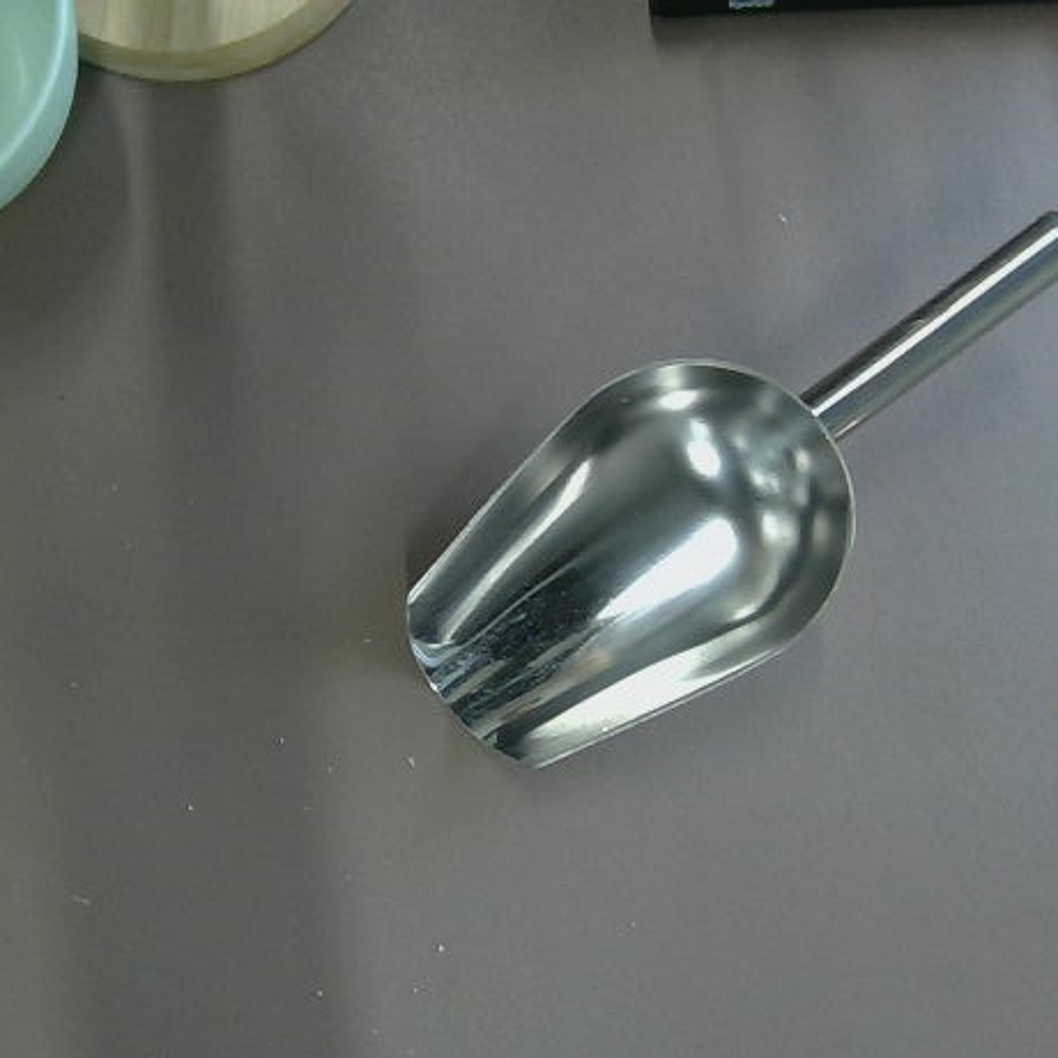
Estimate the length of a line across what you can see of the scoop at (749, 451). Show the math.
Real span ~ 7.9 cm
Edges: (670, 364), (845, 557)
Span in pixels = sqrt((845 - 670)**2 + (557 - 364)**2) = 261 px
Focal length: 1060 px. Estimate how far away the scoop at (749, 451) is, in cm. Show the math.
Distance from the camera = focal length * real span / span in pixels = 1060 * 7.9 / 261 = 32.1 cm
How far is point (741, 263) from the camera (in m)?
0.36
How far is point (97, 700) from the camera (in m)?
0.35
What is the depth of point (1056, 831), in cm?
35.9
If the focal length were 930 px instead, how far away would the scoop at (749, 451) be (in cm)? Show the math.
Distance from the camera = focal length * real span / span in pixels = 930 * 7.9 / 261 = 28.1 cm
